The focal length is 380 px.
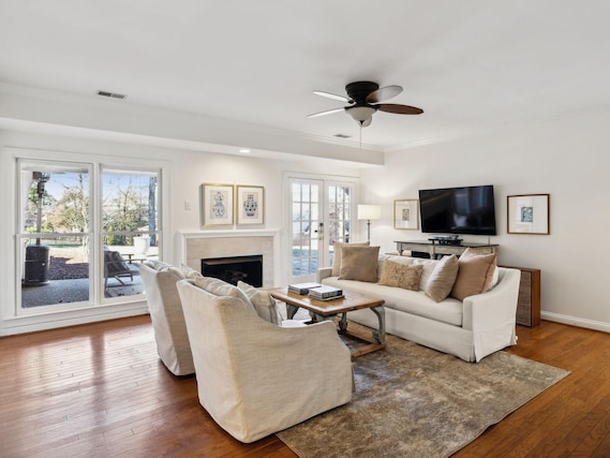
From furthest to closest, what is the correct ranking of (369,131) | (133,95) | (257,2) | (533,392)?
(369,131)
(133,95)
(533,392)
(257,2)

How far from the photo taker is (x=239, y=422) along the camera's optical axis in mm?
2202

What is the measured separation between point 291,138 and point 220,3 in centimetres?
333

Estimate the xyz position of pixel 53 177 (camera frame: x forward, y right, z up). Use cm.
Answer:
(460, -299, 61)

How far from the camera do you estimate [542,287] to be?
15.2ft

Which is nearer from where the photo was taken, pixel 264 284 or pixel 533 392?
pixel 533 392

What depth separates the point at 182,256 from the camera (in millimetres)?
5299

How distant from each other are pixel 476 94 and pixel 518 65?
2.36 ft

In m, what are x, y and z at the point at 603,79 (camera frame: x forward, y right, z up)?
(3.30, 2.70, 1.35)

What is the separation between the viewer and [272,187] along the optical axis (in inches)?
243

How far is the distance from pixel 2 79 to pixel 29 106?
0.30 meters

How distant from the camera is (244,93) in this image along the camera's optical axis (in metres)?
3.85

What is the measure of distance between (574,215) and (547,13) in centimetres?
294

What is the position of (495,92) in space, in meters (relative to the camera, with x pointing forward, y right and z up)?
(3.70, 1.92, 1.37)

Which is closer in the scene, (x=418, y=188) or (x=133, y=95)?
(x=133, y=95)

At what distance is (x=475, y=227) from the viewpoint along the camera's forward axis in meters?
5.27

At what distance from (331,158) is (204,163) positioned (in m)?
1.96

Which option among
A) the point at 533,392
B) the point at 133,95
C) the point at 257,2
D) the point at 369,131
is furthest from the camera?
the point at 369,131

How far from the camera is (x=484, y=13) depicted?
2249 mm

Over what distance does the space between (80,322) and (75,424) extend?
2.54 meters

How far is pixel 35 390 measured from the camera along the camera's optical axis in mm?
2962

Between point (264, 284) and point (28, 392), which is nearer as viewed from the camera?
point (28, 392)

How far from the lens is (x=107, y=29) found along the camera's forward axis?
2.58m
